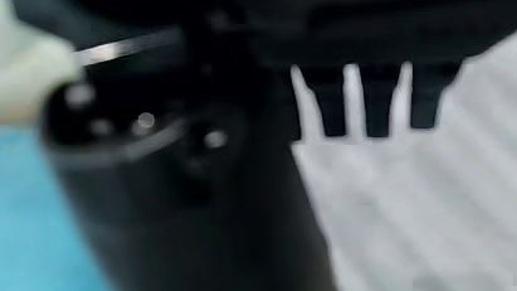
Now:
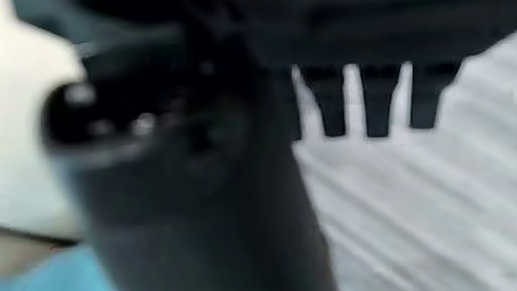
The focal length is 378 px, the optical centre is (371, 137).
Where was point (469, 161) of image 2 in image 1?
[321, 169]
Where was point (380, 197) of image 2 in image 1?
hidden
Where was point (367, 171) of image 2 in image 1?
hidden
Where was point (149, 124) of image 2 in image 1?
on the gripper
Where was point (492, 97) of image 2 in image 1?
hidden
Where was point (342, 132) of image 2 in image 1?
on the gripper
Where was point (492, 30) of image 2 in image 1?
on the gripper
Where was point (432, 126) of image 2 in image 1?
on the gripper
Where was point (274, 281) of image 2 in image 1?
on the gripper
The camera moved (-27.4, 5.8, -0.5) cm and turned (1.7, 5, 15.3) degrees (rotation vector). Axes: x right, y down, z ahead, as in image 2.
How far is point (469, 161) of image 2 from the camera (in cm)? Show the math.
Same point in image 1: (321, 169)
Lens distortion: small
With the camera's turn undone = (321, 169) rotated by (-1.7, -5, -15.3) degrees = (299, 197)
Disparity in x = 299 - 469 = -170 px
Pixels from centre = 299 - 371 = -72 px
Depth = (focal length × move right - pixels from centre × move ahead) / disparity = (378 × (-27.4) - (-72) × (-0.5)) / (-170) = (-10357.2 - 36) / (-170) = -10393.2 / (-170) = 61.1 cm
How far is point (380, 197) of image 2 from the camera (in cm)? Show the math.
Same point in image 1: hidden, so can't triangulate
Depth by eye ≈ 61.1 cm
